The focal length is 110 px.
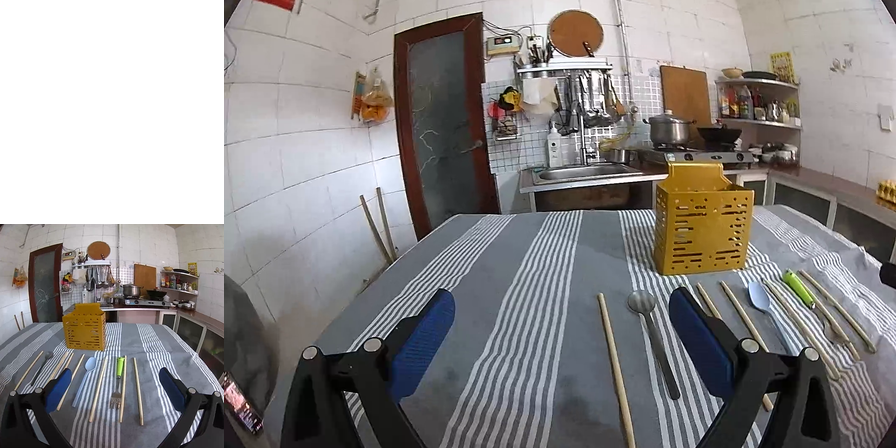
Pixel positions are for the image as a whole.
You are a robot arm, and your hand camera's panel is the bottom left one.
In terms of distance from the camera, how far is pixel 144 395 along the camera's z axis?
0.675 ft

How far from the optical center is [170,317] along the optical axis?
1.337 meters

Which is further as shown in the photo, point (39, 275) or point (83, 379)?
point (39, 275)

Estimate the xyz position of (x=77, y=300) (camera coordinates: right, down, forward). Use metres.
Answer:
(-0.549, -0.572, 1.572)

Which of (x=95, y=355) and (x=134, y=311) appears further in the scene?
(x=134, y=311)

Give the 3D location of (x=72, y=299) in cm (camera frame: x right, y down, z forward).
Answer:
(-63.1, -59.1, 154.5)

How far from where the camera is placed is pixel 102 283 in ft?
4.710

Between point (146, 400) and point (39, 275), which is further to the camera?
point (39, 275)

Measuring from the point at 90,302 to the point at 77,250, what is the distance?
37.04 inches

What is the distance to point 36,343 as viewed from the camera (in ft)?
1.380

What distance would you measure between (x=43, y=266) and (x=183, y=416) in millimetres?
2078

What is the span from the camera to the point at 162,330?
550mm

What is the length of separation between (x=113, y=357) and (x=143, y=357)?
99mm

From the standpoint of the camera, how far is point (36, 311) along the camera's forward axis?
4.926ft

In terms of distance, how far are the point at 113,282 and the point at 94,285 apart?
29.3 centimetres

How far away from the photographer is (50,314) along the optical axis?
158.6 centimetres

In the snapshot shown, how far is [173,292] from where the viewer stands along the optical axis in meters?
1.771
